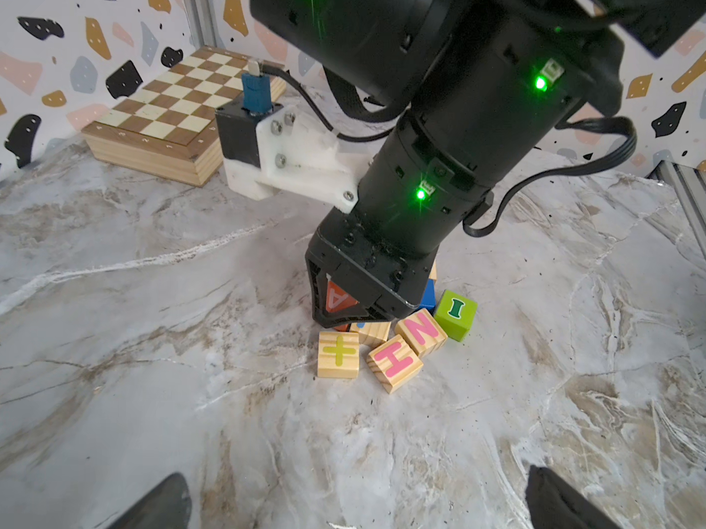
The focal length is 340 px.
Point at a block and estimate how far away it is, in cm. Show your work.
Position in the image: (395, 363)
Opposite edges: (375, 376), (412, 349)
Size in pixels = √((412 - 375)² + (376 - 349)²) = 46 px
Real size ≈ 3.4 cm
Depth = focal length × real size / size in pixels = 340 × 3.4 / 46 = 25.1 cm
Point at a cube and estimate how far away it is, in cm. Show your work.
Position in the image: (338, 358)
Opposite edges: (318, 353), (359, 355)
Size in pixels = √((359 - 318)² + (355 - 353)²) = 41 px
Real size ≈ 2.9 cm
Depth = focal length × real size / size in pixels = 340 × 2.9 / 41 = 24.0 cm
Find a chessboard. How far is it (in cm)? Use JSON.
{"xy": [154, 135], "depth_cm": 33.7}
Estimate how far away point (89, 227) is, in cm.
29.9
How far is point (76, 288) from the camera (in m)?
0.264
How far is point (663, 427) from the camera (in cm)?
25.6
